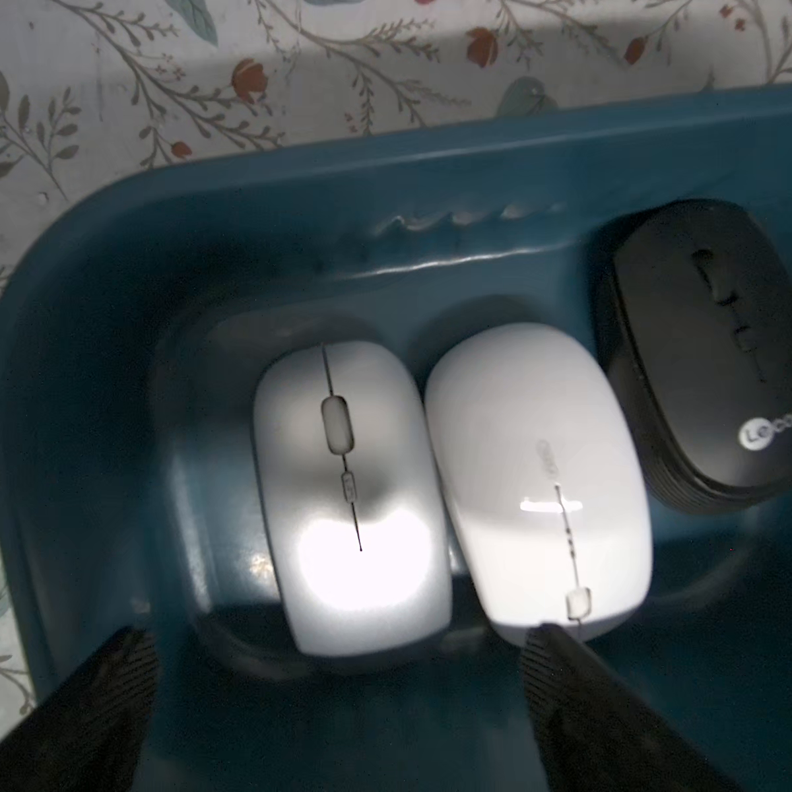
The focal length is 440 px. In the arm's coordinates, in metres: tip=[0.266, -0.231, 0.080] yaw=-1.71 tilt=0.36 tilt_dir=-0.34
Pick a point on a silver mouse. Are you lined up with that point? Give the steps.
Silver mouse: pixel (349, 480)
Where the gripper would land: (321, 553)
Error right in the image ≈ 0.008 m
Error up in the image ≈ 0.022 m
Image right, in the arm's axes = (cos(yaw), sin(yaw)) = (cos(-1.71), sin(-1.71)) = (-0.139, -0.990)
Image up, in the arm's axes = (-sin(yaw), cos(yaw)) = (0.990, -0.139)
Move = error right * image right + error up * image up = 0.008 * (-0.139, -0.990) + 0.022 * (0.990, -0.139) = (0.021, -0.011) m
New position = tip + move = (0.266, -0.231) + (0.021, -0.011) = (0.287, -0.242) m
Distance to move = sqrt(0.021^2 + (-0.011)^2) = 0.024 m
Lined up (within 0.02 m)? 0.024 >= 0.02, so no
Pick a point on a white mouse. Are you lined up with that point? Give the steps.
White mouse: pixel (529, 430)
Where the gripper would land: (321, 553)
Error right in the image ≈ 0.060 m
Error up in the image ≈ 0.037 m
Image right, in the arm's axes = (cos(yaw), sin(yaw)) = (cos(-1.71), sin(-1.71)) = (-0.139, -0.990)
Image up, in the arm's axes = (-sin(yaw), cos(yaw)) = (0.990, -0.139)
Move = error right * image right + error up * image up = 0.060 * (-0.139, -0.990) + 0.037 * (0.990, -0.139) = (0.028, -0.065) m
New position = tip + move = (0.266, -0.231) + (0.028, -0.065) = (0.294, -0.296) m
Distance to move = sqrt(0.028^2 + (-0.065)^2) = 0.071 m
Lined up (within 0.02 m)? 0.071 >= 0.02, so no
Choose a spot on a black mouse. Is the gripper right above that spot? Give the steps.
Black mouse: pixel (705, 334)
Where the gripper would land: (321, 553)
Error right in the image ≈ 0.115 m
Error up in the image ≈ 0.063 m
Image right, in the arm's axes = (cos(yaw), sin(yaw)) = (cos(-1.71), sin(-1.71)) = (-0.139, -0.990)
Image up, in the arm's axes = (-sin(yaw), cos(yaw)) = (0.990, -0.139)
Move = error right * image right + error up * image up = 0.115 * (-0.139, -0.990) + 0.063 * (0.990, -0.139) = (0.046, -0.123) m
New position = tip + move = (0.266, -0.231) + (0.046, -0.123) = (0.312, -0.354) m
Distance to move = sqrt(0.046^2 + (-0.123)^2) = 0.131 m
Lined up (within 0.02 m)? 0.131 >= 0.02, so no
